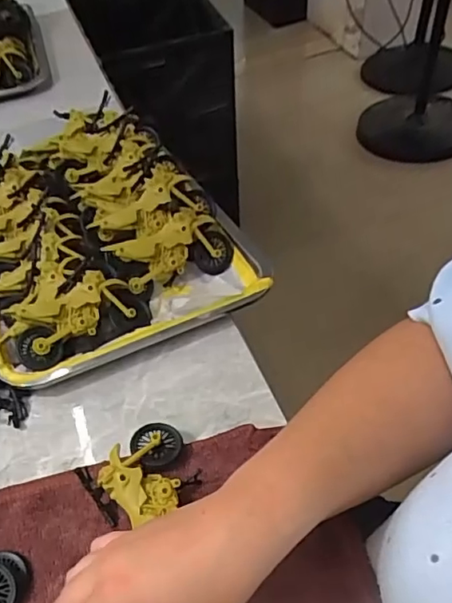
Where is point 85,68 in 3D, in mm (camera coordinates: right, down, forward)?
(-227, -345, 953)

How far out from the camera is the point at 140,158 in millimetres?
612

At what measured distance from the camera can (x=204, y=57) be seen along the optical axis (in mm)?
1369

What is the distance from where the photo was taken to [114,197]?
1.894 feet

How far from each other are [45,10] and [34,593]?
3.639 ft

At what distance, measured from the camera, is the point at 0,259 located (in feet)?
1.792

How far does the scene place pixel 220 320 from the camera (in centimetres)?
49.2

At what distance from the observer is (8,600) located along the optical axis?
0.305 m

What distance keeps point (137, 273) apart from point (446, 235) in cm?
177.9

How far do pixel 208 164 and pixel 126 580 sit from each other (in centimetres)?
132.3

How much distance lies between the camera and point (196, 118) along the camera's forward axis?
1468mm

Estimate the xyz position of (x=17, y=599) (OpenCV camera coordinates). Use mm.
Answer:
(-133, 188, 308)

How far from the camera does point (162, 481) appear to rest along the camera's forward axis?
0.358 m

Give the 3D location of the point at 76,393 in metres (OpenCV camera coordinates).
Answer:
(-0.127, 0.079, 0.449)

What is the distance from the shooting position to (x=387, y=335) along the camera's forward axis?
38.1cm
